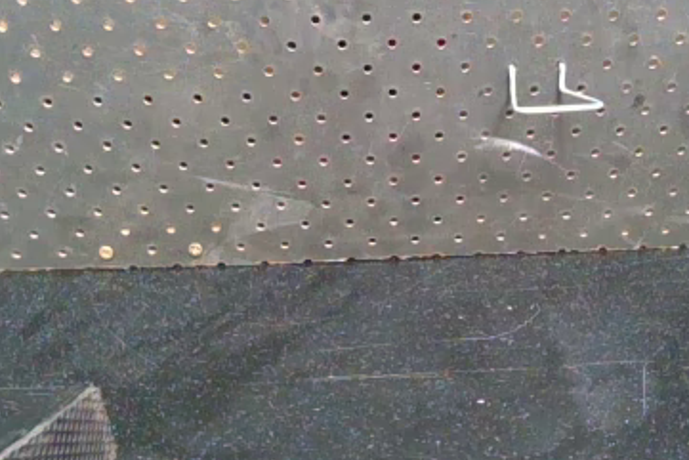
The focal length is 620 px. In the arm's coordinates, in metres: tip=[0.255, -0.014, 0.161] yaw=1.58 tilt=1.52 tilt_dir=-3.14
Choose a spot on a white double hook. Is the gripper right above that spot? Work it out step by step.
White double hook: at (592, 104)
Going straight down, the gripper lands: below the picture
Offset right in the picture ≈ 0.096 m
Offset up in the picture ≈ 0.259 m
Picture right, in the arm's axes = (cos(yaw), sin(yaw)) = (cos(1.58), sin(1.58)) = (-0.009, 1.000)
Picture up, in the arm's axes = (-sin(yaw), cos(yaw)) = (-1.000, -0.009)
Move = offset right × picture right + offset up × picture up = 0.096 × (-0.009, 1.000) + 0.259 × (-1.000, -0.009) = (-0.260, 0.094) m
Goal = tip + move = (0.255, -0.014) + (-0.260, 0.094) = (-0.005, 0.080) m
Length of the move = √((-0.260)² + 0.094²) = 0.276 m
Lined up (within 0.02 m)? 0.276 ≥ 0.02, so no
